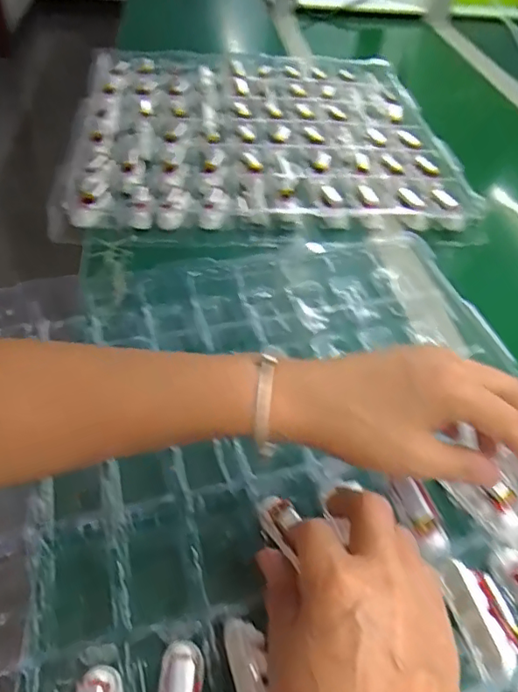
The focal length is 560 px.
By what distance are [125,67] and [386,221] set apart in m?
0.478

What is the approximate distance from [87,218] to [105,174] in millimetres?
78

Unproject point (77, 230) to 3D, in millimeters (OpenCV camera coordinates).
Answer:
(-186, -118, 568)

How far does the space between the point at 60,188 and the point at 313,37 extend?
0.875 meters

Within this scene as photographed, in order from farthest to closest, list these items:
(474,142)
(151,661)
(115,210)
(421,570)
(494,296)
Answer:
(474,142)
(494,296)
(115,210)
(151,661)
(421,570)

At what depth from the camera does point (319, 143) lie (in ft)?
2.340

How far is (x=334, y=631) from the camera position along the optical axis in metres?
0.222

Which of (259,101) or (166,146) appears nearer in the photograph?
(166,146)

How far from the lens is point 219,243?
57.3 centimetres

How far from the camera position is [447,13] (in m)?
1.189

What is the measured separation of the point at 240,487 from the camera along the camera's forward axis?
358 mm

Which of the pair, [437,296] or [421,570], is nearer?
[421,570]

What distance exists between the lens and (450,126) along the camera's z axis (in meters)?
1.273

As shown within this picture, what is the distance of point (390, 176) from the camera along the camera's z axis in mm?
658

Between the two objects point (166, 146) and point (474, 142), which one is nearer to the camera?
point (166, 146)

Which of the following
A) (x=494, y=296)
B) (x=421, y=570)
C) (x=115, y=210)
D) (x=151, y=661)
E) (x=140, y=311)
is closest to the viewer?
(x=421, y=570)

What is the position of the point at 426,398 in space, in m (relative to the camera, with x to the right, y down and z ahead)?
(0.083, 0.026, 0.276)

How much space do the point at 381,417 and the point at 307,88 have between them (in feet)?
2.094

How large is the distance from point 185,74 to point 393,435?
749mm

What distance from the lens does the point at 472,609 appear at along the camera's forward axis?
31.4 cm

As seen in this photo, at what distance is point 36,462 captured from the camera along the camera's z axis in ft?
0.864

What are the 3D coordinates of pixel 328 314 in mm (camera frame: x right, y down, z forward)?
(61, -28, 487)

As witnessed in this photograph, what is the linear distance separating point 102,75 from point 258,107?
0.786 feet
